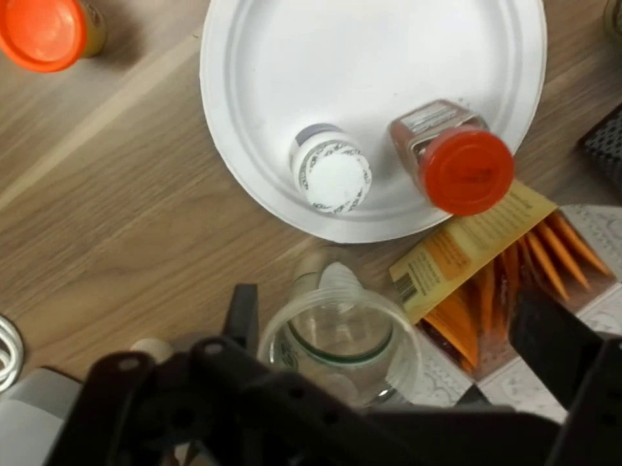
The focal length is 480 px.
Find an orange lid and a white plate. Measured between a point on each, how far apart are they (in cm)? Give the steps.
Orange lid: pixel (466, 166), depth ≈ 23.4 cm
White plate: pixel (339, 62), depth ≈ 31.8 cm
Offset in the image plane ≈ 9.8 cm
Depth offset = 31.8 − 23.4 = 8.4 cm
Total distance = √(offset in the image plane² + depth offset²) = √(9.8² + 8.4²) = 12.9 cm
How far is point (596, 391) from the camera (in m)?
0.092
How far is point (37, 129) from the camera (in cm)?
33.8
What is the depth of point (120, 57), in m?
0.319
